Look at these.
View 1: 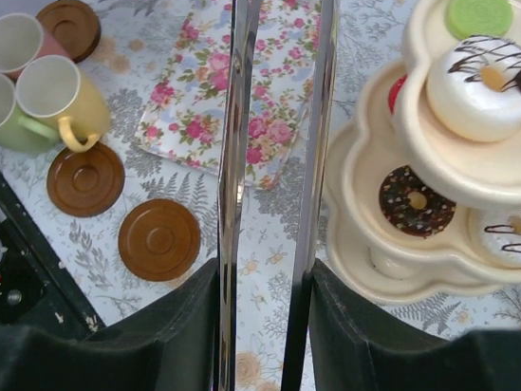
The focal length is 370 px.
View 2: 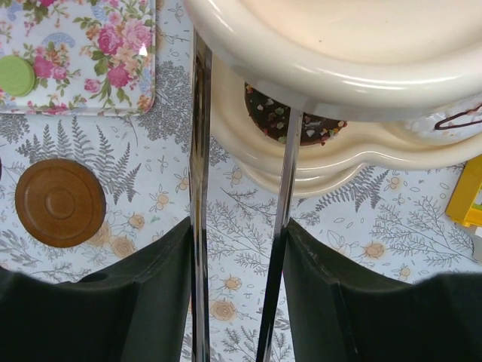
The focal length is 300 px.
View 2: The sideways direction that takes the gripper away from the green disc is right.
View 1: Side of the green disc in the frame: right.
